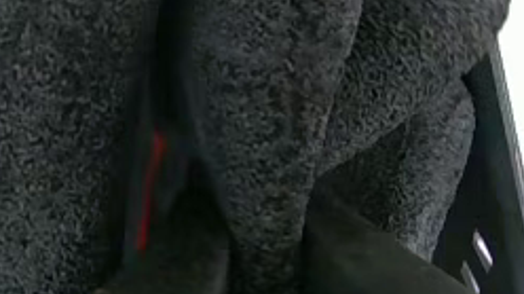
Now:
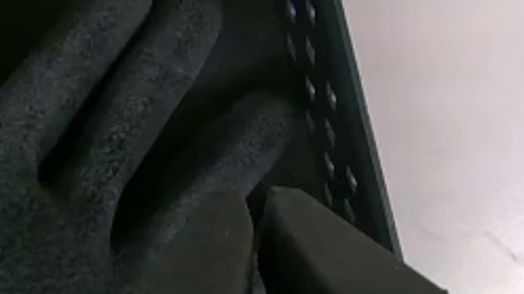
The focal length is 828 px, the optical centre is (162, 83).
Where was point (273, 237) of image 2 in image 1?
on the gripper
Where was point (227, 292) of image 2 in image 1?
on the gripper
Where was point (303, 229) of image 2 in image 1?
on the gripper
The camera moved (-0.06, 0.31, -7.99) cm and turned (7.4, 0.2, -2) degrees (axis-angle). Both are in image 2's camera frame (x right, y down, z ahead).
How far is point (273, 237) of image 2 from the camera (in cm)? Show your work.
Same point in image 1: it moves with the camera, so can't triangulate
Estimated depth: about 9.2 cm
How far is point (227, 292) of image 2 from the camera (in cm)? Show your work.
Same point in image 1: it moves with the camera, so can't triangulate
Estimated depth: about 7.2 cm
